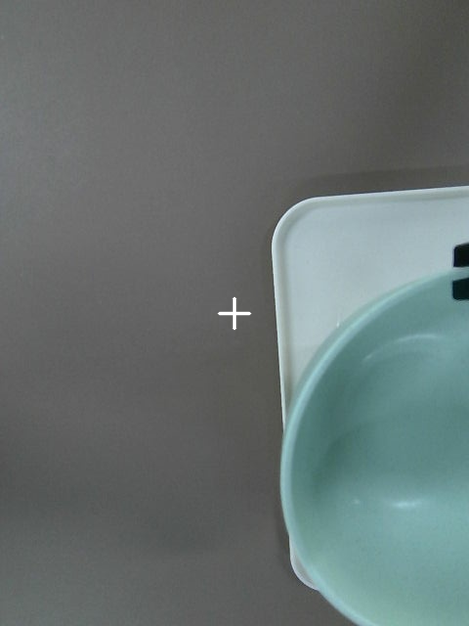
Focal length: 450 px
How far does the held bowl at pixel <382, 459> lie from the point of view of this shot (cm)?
approximately 20.7 cm
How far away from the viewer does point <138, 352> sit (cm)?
approximately 33.7 cm
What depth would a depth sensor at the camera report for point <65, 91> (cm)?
approximately 30.9 cm
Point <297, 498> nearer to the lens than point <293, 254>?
yes
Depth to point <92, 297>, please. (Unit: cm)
approximately 33.0 cm
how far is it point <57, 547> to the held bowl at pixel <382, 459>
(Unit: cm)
approximately 28.3 cm
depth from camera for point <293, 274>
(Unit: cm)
approximately 33.1 cm
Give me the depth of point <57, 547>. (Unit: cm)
approximately 35.8 cm
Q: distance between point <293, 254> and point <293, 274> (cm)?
approximately 1.4 cm
